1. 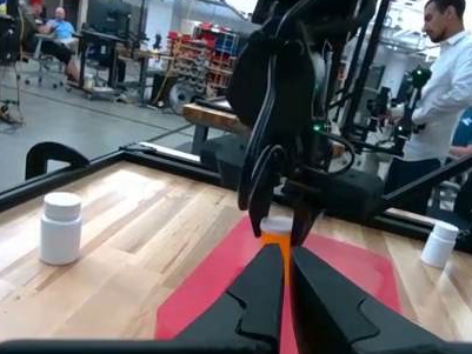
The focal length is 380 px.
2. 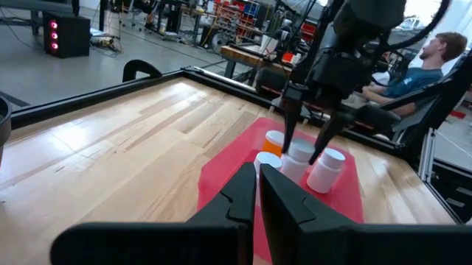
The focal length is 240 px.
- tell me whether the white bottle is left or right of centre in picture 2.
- right
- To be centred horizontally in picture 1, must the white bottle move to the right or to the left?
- right
